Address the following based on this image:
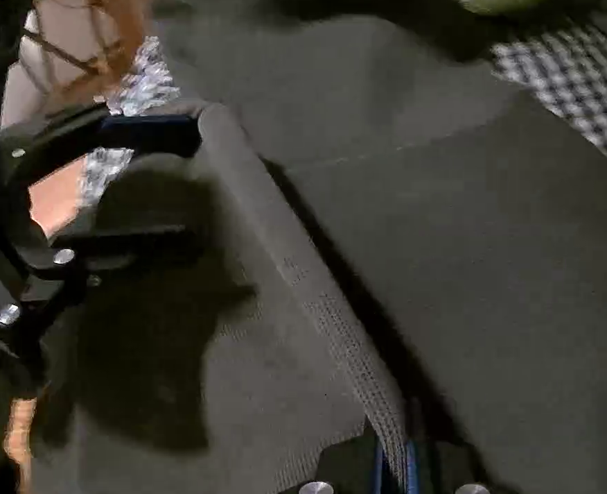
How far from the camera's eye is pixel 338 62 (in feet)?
0.71

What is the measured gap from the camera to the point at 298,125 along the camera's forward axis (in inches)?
8.51

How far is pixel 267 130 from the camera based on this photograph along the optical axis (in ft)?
0.73

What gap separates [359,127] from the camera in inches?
8.01

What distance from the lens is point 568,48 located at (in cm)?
20.1

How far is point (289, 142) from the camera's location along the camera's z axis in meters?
0.21

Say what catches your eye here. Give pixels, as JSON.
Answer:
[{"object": "ribbed hem", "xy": [327, 302]}]

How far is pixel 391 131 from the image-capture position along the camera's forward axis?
197mm

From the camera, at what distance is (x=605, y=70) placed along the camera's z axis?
18.0 cm
